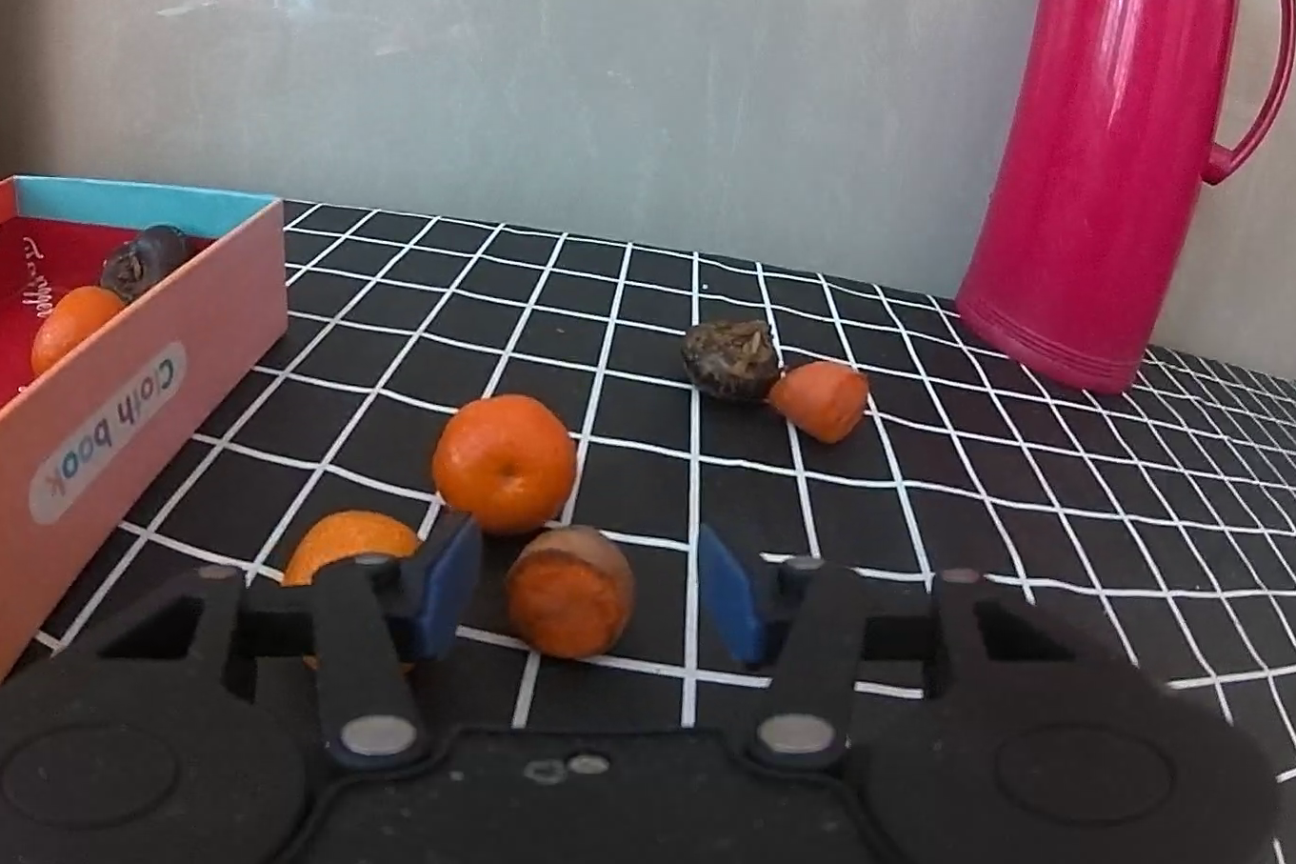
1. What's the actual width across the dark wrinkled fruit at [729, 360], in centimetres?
About 3.9 cm.
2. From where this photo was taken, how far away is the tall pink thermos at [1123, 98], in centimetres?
Approximately 28.4 cm.
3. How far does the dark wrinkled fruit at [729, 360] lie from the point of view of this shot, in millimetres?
I'd estimate 274 mm.
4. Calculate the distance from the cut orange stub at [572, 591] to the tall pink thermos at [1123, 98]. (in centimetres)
37.3 cm or so.
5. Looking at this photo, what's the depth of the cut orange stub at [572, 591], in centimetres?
Close to 15.7 cm.
